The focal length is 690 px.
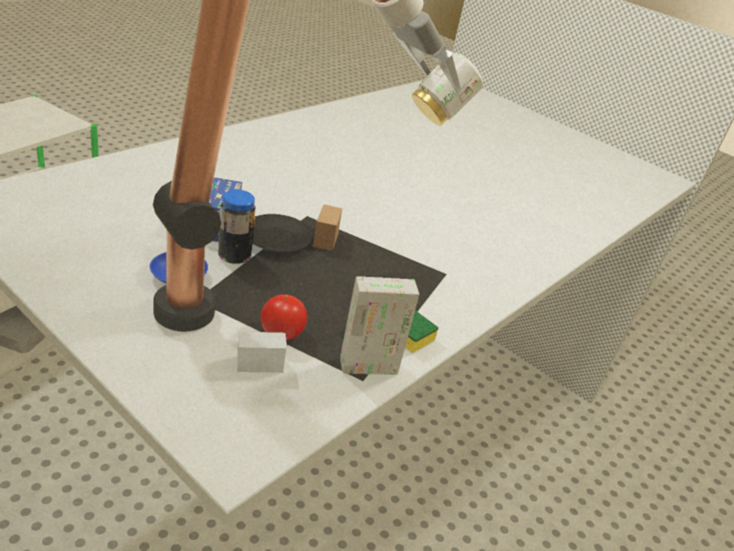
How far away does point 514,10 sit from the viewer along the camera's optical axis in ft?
7.20

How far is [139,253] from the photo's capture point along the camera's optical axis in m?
1.27

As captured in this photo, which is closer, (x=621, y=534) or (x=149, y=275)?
(x=149, y=275)

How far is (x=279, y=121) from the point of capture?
73.15 inches

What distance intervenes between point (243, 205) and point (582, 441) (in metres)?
1.61

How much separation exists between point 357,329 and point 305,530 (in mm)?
1044

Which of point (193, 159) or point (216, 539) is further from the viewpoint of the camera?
point (216, 539)

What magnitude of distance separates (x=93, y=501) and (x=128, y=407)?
3.418 ft

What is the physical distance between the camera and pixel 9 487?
72.44 inches

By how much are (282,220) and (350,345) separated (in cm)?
44.3

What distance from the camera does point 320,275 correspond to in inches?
51.63

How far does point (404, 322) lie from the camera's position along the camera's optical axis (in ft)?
3.47

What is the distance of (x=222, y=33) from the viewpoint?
34.96 inches

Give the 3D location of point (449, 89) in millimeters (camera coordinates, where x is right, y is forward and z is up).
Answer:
(138, 1162, 312)

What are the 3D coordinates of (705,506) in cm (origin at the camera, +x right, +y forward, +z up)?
(107.2, 219.7, -73.2)

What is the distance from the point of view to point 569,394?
2.52m

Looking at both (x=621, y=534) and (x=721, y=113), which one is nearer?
(x=721, y=113)
